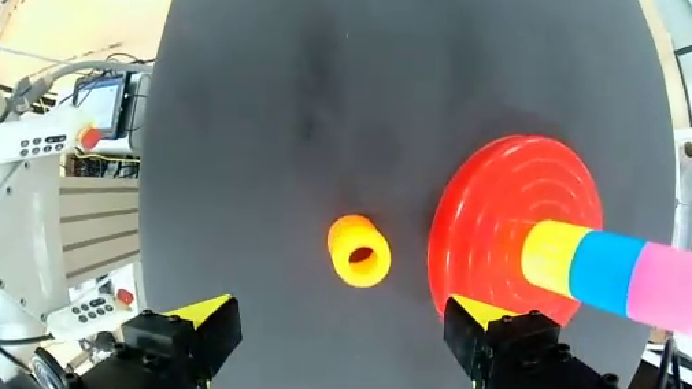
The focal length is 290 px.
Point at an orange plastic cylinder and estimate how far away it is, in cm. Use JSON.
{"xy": [359, 249], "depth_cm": 14.1}
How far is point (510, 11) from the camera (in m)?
0.191
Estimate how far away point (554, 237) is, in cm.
15.0
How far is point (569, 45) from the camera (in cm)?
19.8
